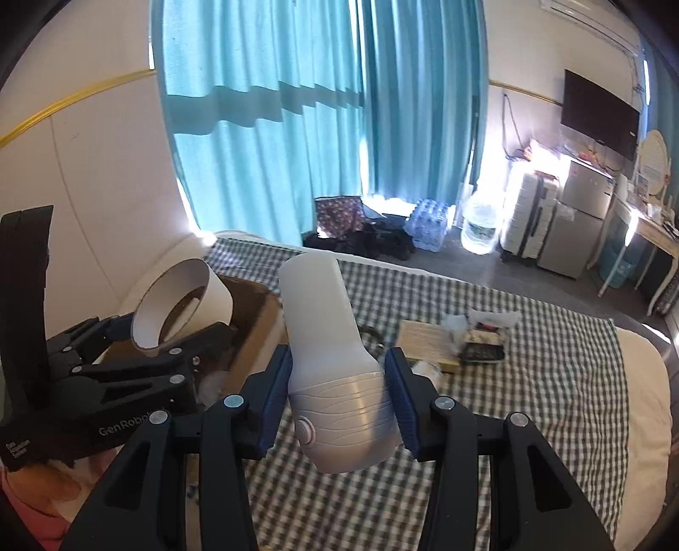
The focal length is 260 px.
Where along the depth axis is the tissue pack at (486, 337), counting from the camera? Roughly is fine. ~35 cm
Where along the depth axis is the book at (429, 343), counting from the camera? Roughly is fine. ~38 cm
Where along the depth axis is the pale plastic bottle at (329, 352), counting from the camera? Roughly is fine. ~10 cm
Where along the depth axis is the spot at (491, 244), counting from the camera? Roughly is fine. ~151 cm
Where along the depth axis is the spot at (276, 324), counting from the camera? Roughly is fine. ~34 cm
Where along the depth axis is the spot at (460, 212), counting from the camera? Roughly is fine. ~179 cm
